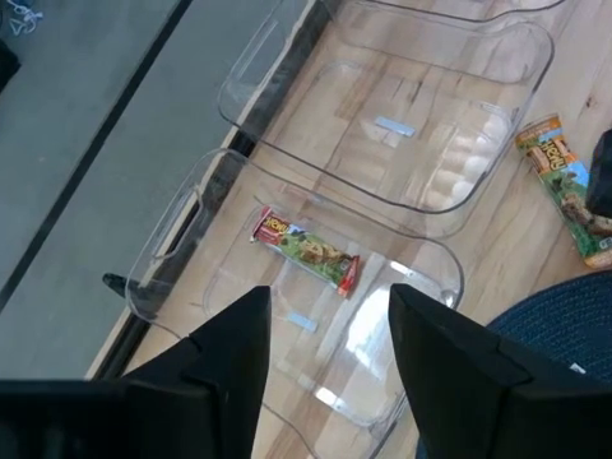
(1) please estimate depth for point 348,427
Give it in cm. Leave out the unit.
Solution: 36.8
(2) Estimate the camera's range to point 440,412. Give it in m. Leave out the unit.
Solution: 0.077
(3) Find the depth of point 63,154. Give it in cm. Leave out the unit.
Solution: 197.0
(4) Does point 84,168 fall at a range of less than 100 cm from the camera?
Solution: No.
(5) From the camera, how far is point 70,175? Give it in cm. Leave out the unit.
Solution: 190.9
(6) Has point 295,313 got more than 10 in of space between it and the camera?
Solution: Yes.
